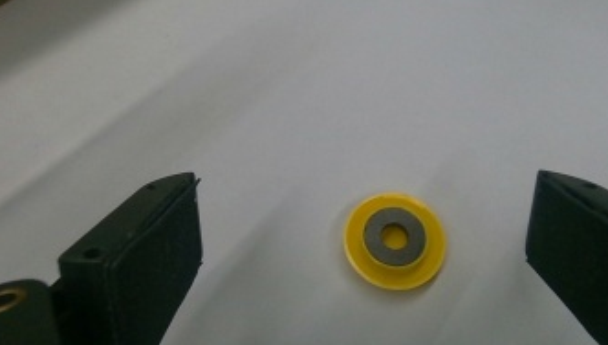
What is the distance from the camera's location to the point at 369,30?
0.537ft

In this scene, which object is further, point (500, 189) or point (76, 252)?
point (500, 189)

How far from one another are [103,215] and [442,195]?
4.30 inches

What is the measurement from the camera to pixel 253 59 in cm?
16.0

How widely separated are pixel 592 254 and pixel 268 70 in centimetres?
12.2

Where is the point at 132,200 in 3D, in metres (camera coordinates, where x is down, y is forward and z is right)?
(0.006, 0.079, -0.033)

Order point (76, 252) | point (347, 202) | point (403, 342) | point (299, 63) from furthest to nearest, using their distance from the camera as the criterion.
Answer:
1. point (299, 63)
2. point (347, 202)
3. point (403, 342)
4. point (76, 252)

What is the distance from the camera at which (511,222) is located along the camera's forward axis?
12.0 centimetres

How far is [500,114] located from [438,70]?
29 millimetres

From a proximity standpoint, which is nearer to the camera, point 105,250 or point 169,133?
point 105,250

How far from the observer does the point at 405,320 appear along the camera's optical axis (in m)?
0.109

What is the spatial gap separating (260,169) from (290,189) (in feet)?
0.042

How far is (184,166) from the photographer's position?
0.138 m

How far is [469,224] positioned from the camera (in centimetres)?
12.0

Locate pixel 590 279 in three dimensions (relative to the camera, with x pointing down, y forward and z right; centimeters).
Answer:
(2.1, 7.4, 5.6)

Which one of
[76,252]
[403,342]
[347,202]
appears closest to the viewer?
[76,252]

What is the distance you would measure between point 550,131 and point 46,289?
148 millimetres

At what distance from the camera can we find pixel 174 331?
0.367 feet

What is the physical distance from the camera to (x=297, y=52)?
0.160 m

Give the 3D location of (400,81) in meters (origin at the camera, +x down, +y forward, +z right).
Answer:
(-0.035, 0.149, 0.037)

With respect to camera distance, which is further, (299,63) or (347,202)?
(299,63)

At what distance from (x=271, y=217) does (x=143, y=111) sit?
0.219ft

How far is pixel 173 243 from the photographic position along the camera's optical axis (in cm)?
7.9
